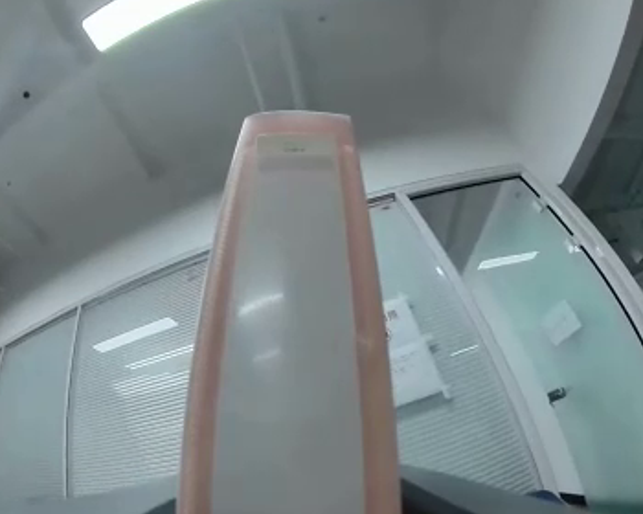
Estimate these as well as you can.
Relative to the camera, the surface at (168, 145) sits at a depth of 197.4 centimetres.
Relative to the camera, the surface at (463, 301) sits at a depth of 114.2 centimetres.
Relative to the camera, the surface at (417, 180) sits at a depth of 169.1 centimetres.
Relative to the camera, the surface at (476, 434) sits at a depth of 80.4 centimetres.
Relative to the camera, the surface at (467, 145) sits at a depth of 188.5 centimetres.
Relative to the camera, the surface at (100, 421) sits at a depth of 100.3 centimetres.
